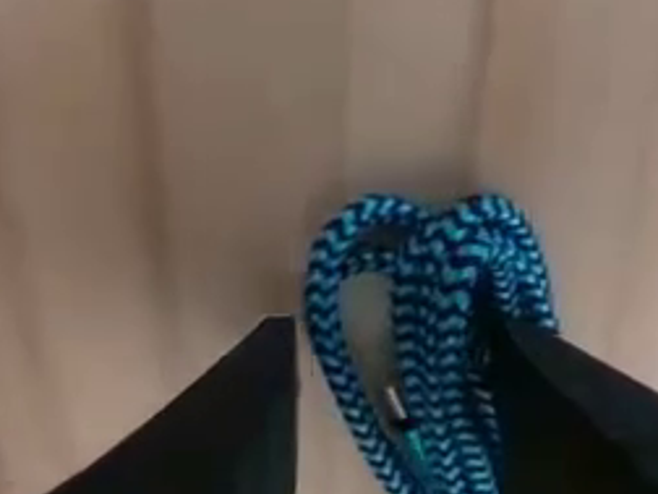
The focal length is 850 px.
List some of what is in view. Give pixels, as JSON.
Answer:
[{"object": "teal cable", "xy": [434, 385]}]

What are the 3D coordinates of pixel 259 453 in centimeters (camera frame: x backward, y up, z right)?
(-7.2, -1.7, -0.6)

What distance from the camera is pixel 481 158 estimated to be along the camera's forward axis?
11.4 centimetres

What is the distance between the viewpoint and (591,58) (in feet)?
0.357

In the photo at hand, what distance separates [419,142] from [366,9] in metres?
0.019

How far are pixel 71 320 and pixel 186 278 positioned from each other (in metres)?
0.017

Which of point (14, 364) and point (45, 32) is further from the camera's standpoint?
point (14, 364)

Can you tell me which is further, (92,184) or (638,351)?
(638,351)

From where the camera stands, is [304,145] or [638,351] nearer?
[304,145]

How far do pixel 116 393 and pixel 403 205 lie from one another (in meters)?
0.050

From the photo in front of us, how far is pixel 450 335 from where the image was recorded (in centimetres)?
10.8

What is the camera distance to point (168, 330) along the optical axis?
0.119 meters

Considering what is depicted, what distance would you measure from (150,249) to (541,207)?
5.4cm

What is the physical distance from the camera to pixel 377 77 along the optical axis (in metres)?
0.106

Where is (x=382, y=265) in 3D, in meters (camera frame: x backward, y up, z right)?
(-0.110, -0.002, 0.007)

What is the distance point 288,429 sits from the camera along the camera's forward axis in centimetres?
8.9

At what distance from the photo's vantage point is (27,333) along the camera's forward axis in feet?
0.379

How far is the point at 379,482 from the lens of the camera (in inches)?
5.22
